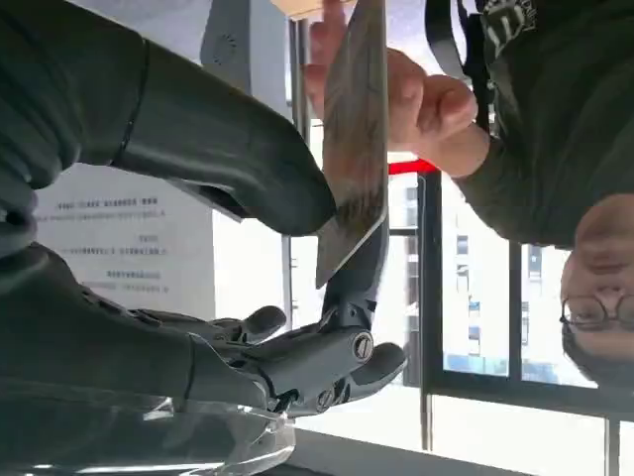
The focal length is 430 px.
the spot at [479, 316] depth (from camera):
129 inches.
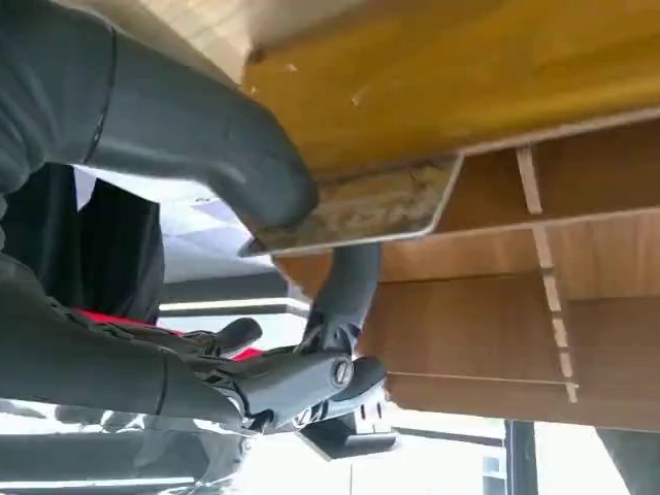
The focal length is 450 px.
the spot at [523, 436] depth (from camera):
121 inches.
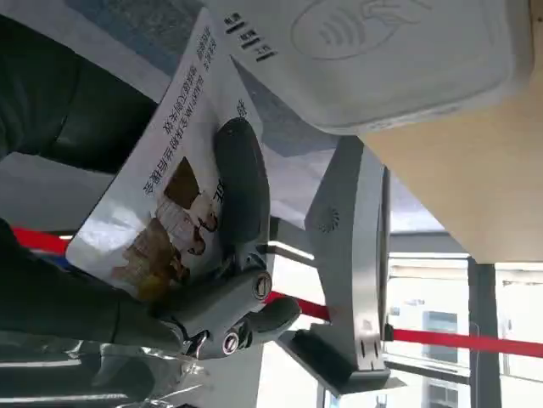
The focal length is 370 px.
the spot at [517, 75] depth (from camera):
5 inches.
